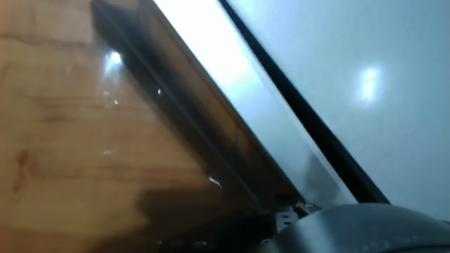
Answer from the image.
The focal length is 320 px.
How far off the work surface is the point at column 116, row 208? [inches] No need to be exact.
Its height is 0 in.

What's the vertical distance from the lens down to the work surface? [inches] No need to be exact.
It's 18 in up.

